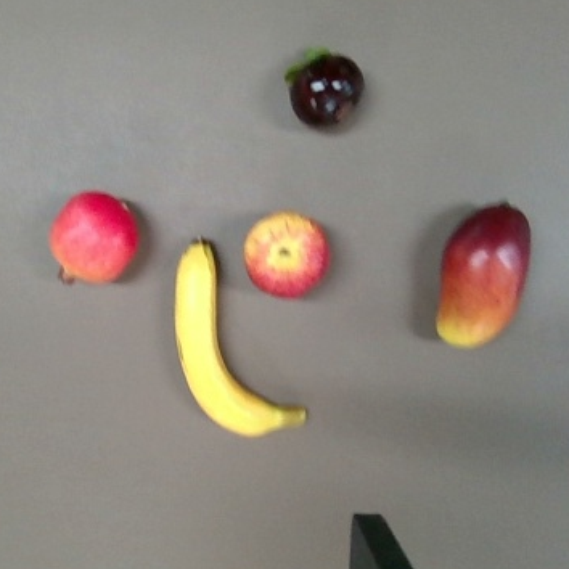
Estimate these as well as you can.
If the dark round fruit at pixel (325, 90) is pushed straight away from the red-orange mango, which way does the dark round fruit at pixel (325, 90) slide in the image, right or left? -> left
Suppose I flip the picture like a mirror. Where does the plain red round fruit at pixel (95, 235) land relative to the red-orange mango: left or right? -> right
If the arm must stay on the far side of the plain red round fruit at pixel (95, 235) from the dark round fruit at pixel (325, 90), which side of the plain red round fruit at pixel (95, 235) should it be on, left or right? -> left
